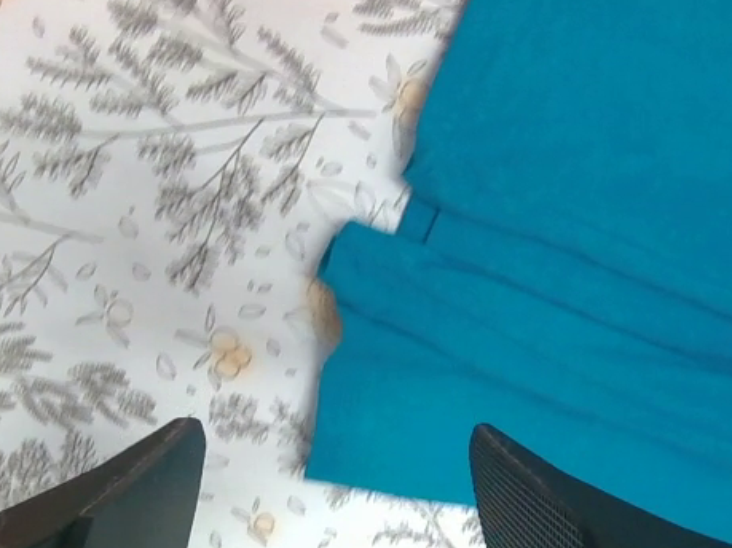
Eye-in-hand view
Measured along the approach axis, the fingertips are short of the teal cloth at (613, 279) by 0.090 meters.
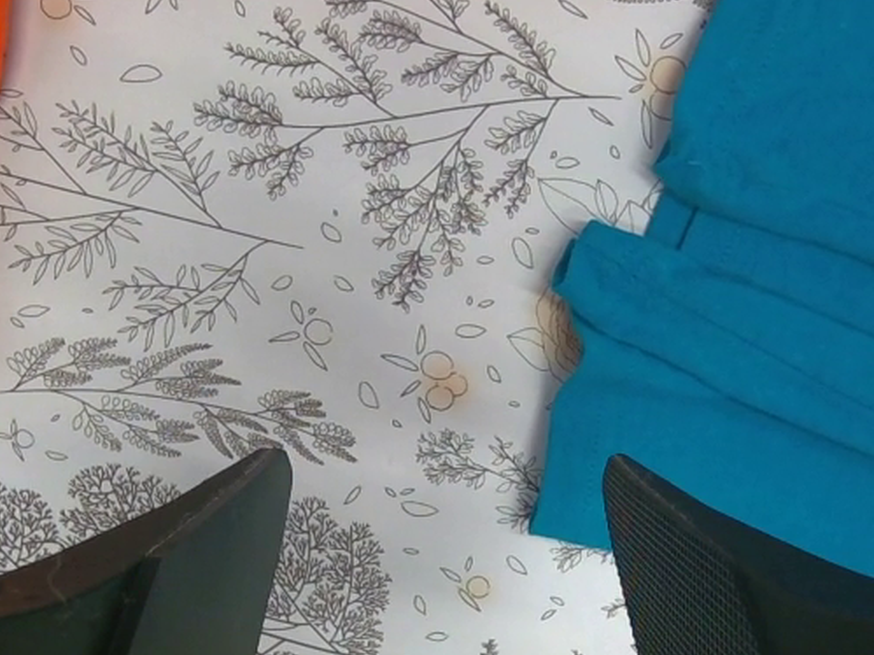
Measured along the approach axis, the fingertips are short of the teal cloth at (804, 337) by 0.060 meters.
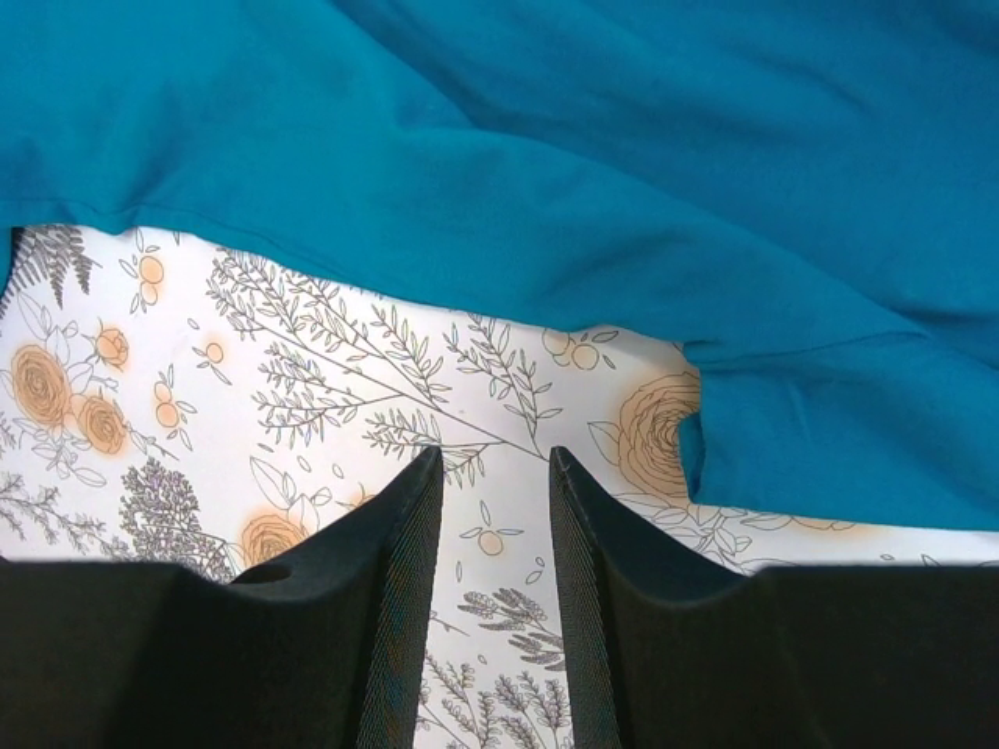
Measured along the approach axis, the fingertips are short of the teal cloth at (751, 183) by 0.051 meters.
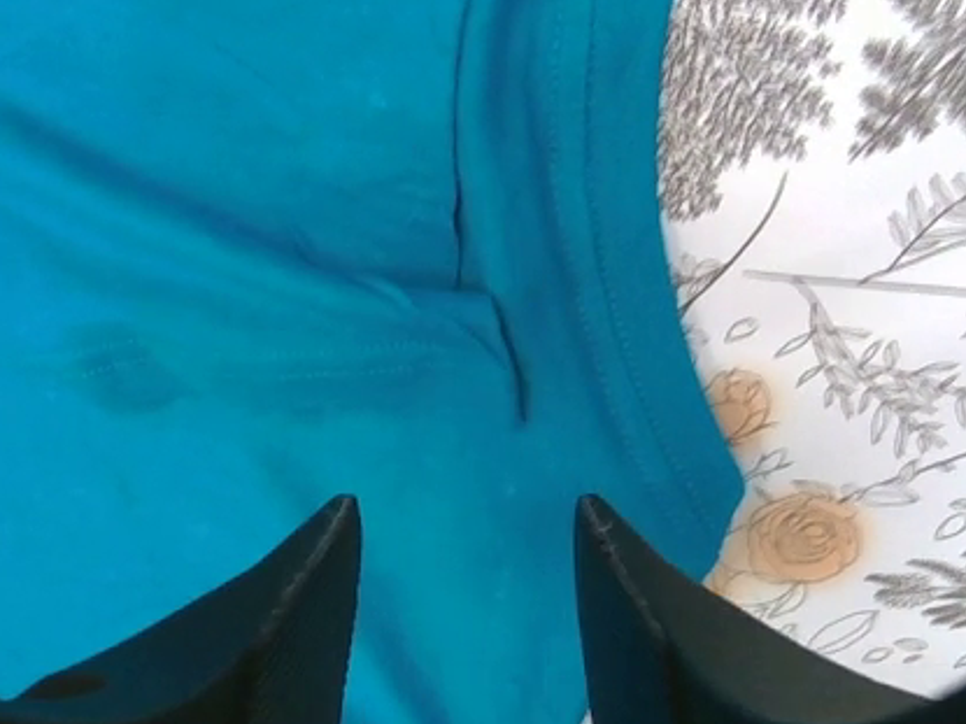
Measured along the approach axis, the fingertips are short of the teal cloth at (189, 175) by 0.098 meters.
